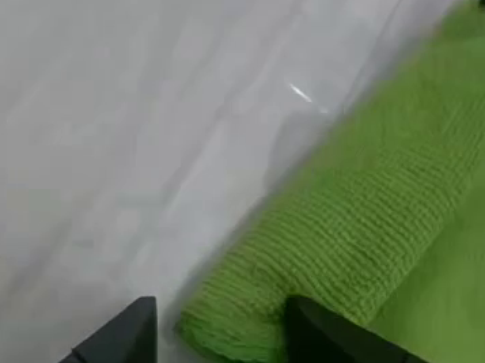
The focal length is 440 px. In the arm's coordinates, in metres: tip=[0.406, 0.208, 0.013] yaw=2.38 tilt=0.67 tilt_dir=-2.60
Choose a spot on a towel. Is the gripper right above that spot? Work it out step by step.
Towel: pixel (435, 226)
Where the gripper would land: (225, 313)
Gap right in the image ~ 0.061 m
Gap up in the image ~ 0.026 m
Image right, in the arm's axes = (cos(yaw), sin(yaw)) = (cos(2.38), sin(2.38)) = (-0.724, 0.690)
Image up, in the arm's axes = (-sin(yaw), cos(yaw)) = (-0.690, -0.724)
Move = gap right * image right + gap up * image up = 0.061 * (-0.724, 0.690) + 0.026 * (-0.690, -0.724) = (-0.062, 0.023) m
Target = tip + move = (0.406, 0.208) + (-0.062, 0.023) = (0.344, 0.231) m
Length of the move = sqrt((-0.062)**2 + 0.023**2) = 0.066 m
Lined up (within 0.02 m)? 0.066 >= 0.02, so no
